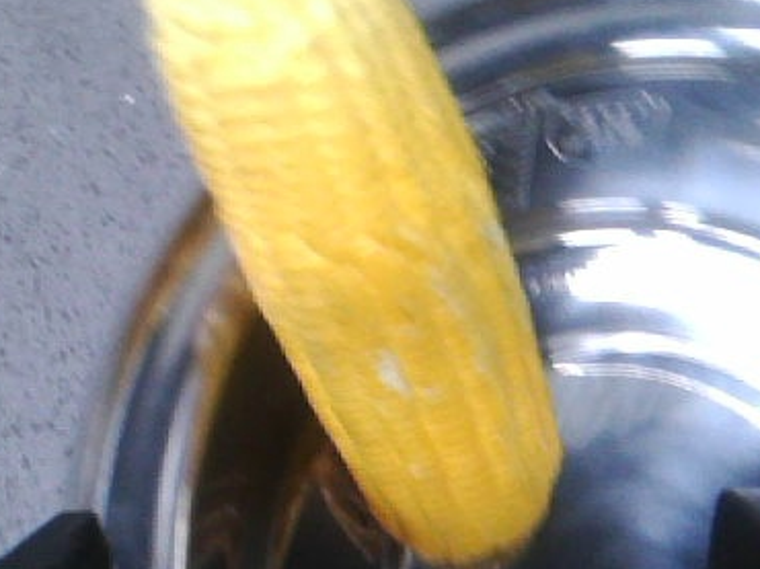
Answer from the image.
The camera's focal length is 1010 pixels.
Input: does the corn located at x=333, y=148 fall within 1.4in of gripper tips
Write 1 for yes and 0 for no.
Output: 0
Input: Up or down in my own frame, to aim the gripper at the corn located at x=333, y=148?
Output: up
